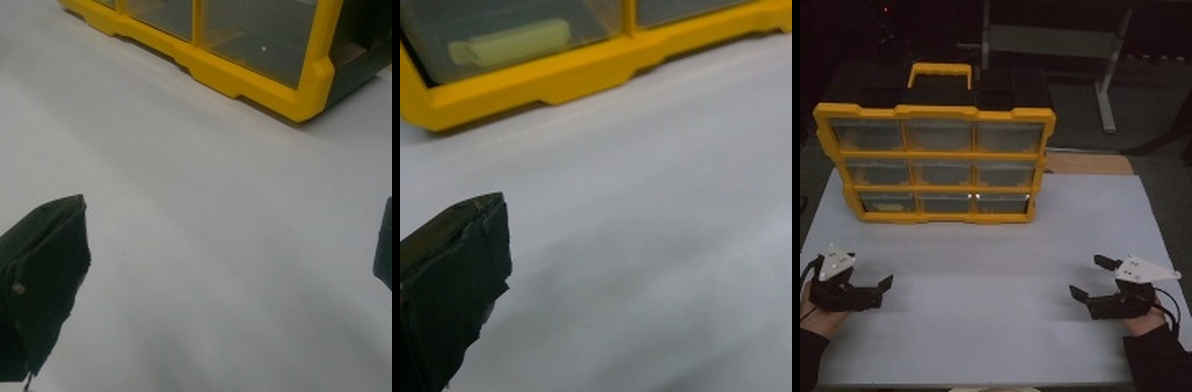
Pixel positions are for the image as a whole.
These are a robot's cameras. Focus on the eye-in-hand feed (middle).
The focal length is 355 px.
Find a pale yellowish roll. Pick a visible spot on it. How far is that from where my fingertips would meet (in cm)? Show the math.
Where the fingertips would meet: at (677, 216), depth ≈ 11.2 cm
Pale yellowish roll: at (510, 43), depth ≈ 18.8 cm
Forward = object depth − fingertip depth = 18.8 − 11.2 = 7.6 cm
Right of the fingertips ≈ -8.2 cm
Down from the fingertips ≈ -8.8 cm
Total distance = √(forward² + right² + down²) = √(7.6² + (-8.2)² + (-8.8)²) = 14.2 cm
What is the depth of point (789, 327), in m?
0.14
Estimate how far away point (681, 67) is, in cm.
24.1
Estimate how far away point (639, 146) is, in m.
0.20
